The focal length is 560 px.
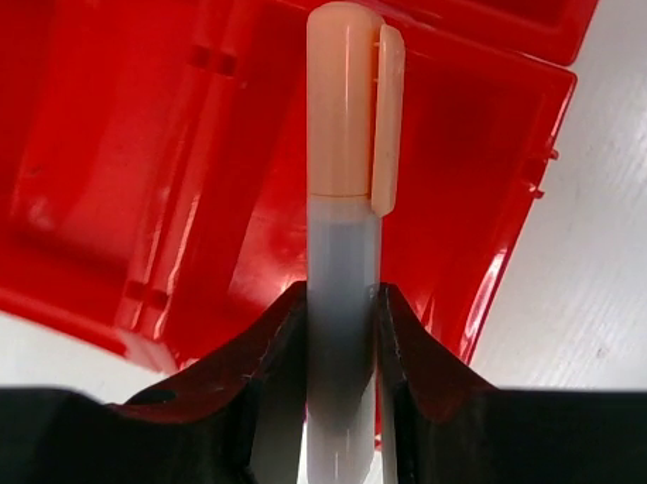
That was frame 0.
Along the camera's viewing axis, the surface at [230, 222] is 24.5 centimeters out.
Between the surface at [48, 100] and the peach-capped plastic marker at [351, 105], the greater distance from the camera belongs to the surface at [48, 100].
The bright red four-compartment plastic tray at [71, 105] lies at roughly 28.3 centimeters from the camera.
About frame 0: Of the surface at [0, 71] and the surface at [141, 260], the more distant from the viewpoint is the surface at [0, 71].
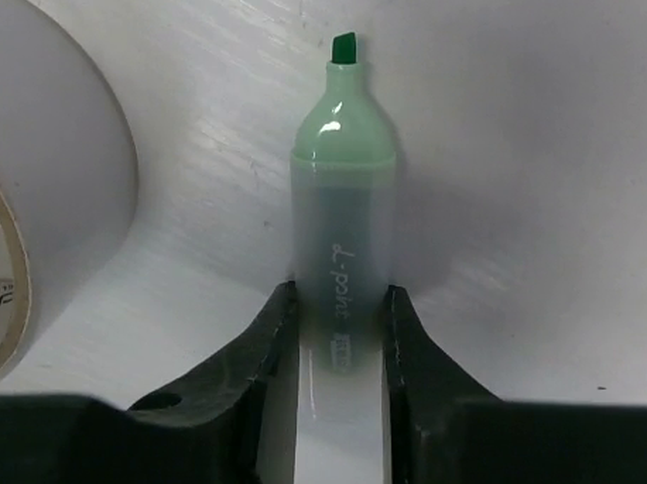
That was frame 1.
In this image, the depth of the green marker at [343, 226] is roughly 12.9 centimeters.
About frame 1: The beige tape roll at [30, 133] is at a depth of 10.2 centimeters.
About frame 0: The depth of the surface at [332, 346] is 12.7 centimeters.
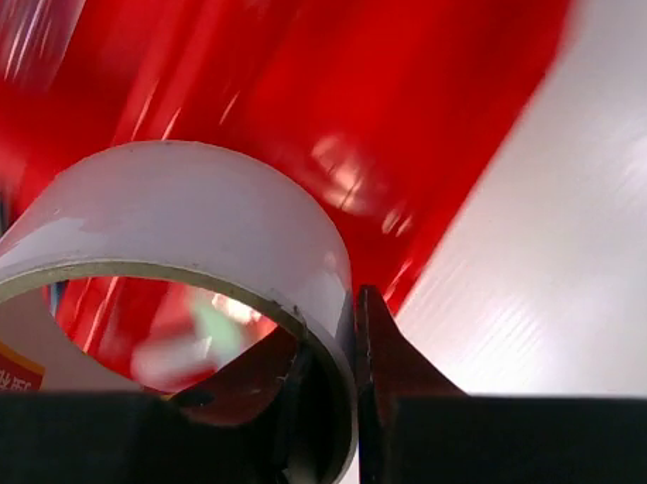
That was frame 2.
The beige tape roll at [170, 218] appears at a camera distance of 10.7 centimeters.
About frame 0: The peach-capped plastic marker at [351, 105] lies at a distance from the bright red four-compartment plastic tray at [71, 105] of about 22.1 centimeters.
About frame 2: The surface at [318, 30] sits 26.5 centimeters from the camera.
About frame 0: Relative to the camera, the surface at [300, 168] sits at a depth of 26.7 centimeters.
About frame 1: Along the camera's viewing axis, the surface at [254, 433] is 7.5 centimeters out.
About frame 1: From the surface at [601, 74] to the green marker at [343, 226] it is 6.6 centimeters.
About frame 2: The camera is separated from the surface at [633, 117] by 25.6 centimeters.
